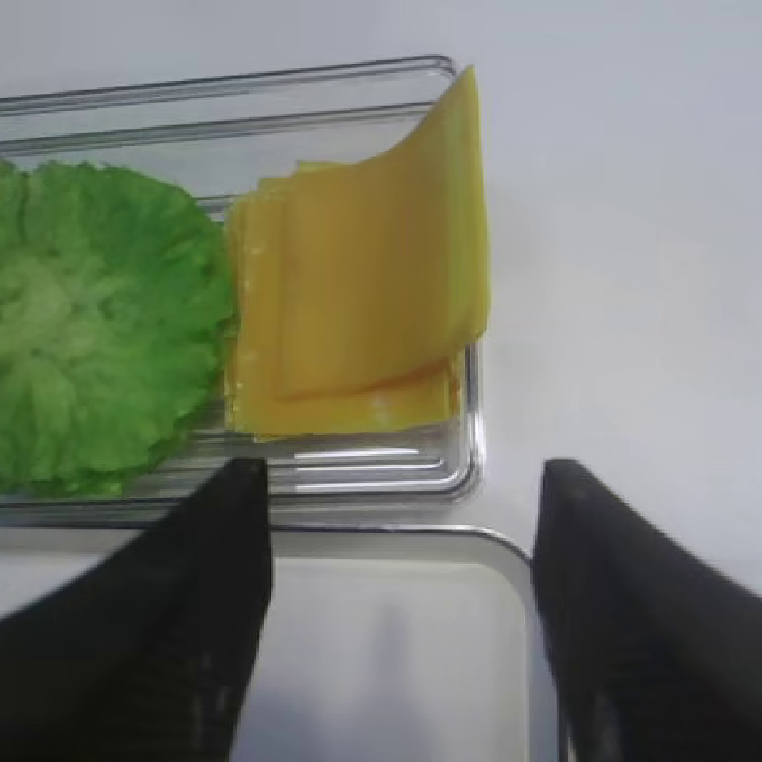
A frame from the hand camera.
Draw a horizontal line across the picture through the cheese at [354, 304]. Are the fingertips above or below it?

Below.

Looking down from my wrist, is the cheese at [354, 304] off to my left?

yep

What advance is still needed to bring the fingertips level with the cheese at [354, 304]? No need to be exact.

About 14cm.

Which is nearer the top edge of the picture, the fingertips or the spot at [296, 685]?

The fingertips.

